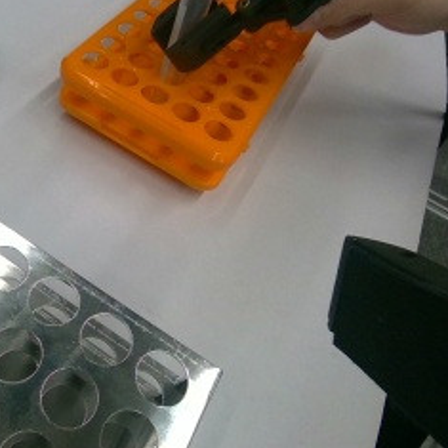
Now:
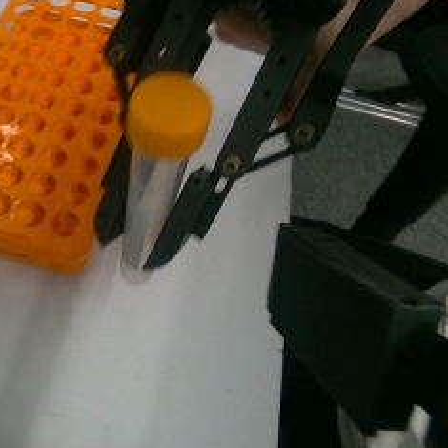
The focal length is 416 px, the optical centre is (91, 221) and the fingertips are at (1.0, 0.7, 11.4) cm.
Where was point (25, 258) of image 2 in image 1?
[161, 156]
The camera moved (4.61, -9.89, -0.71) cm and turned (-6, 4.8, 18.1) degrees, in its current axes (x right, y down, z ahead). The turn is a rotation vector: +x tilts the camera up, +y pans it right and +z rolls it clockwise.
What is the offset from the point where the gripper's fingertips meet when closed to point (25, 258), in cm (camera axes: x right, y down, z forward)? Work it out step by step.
Match in image 1: (161, 156)
Lens distortion: small
Without the rotation = (161, 156) rotated by (6, -4.8, -18.1) degrees = (97, 98)
Disparity in y = 98 − 258 = -160 px
Pixels from centre = 98 − 221 = -123 px
Depth = (focal length × move down − pixels from centre × move ahead) ÷ disparity = (416 × (-9.89) − (-123) × (-0.71)) ÷ (-160) = (-4114.24 − 87.33) ÷ (-160) = -4201.57 ÷ (-160) = 26.3 cm
Right of the camera = (x − centre x) × depth ÷ focal length = (25 − 91) × 26.3 ÷ 416 = -4.2 cm
Down from the camera = (y − centre y) × depth ÷ focal length = (258 − 221) × 26.3 ÷ 416 = 2.3 cm
Offset = (right, down, depth) − fingertips = (-4.2, 2.3, 26.3) − (1.0, 0.7, 11.4) = (-5.2, 1.6, 14.9) cm
Would the fingertips close on that exact spot? no
